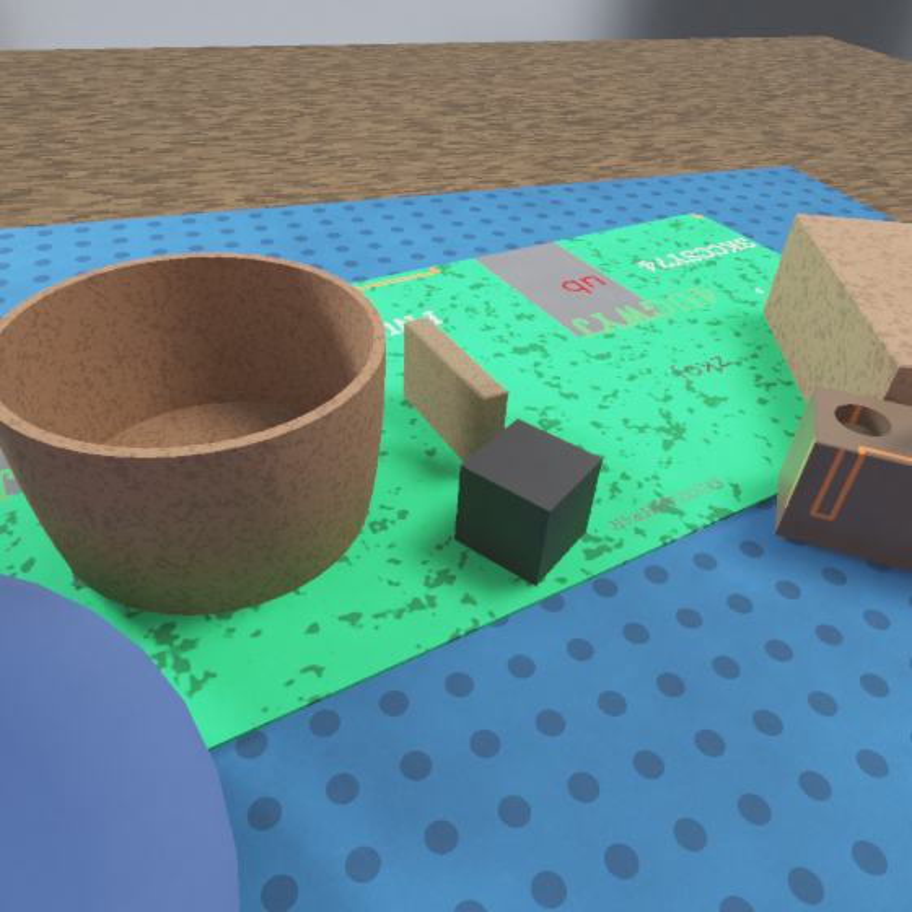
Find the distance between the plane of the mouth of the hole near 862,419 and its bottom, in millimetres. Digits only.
8
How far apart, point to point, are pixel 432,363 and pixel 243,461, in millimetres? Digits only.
116
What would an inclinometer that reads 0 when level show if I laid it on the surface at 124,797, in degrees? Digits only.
27
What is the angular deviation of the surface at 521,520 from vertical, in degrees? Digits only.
0
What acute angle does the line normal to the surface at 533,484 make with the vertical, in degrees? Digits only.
0
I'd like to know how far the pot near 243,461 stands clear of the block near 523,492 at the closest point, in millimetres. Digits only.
28
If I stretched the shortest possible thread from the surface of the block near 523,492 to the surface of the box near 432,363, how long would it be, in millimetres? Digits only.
12
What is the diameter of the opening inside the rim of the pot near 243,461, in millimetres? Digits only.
111
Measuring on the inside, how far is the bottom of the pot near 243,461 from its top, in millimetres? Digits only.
60
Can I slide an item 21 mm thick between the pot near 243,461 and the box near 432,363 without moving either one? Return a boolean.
True
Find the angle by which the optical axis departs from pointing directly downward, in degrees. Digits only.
51
